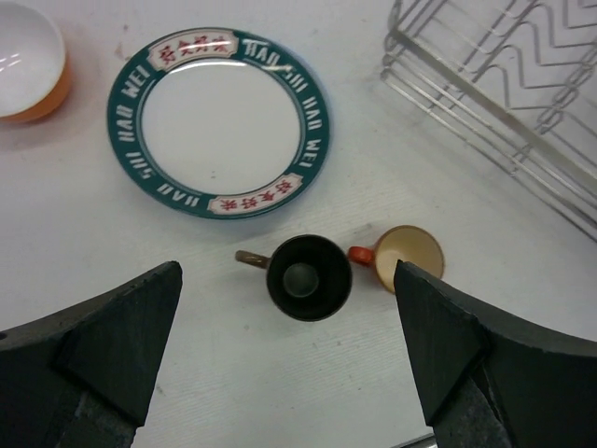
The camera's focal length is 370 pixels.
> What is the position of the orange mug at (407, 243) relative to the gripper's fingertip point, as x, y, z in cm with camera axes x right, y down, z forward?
[10.1, -1.0, 17.9]
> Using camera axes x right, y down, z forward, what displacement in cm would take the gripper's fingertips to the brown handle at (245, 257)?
[-3.9, 0.0, 14.3]
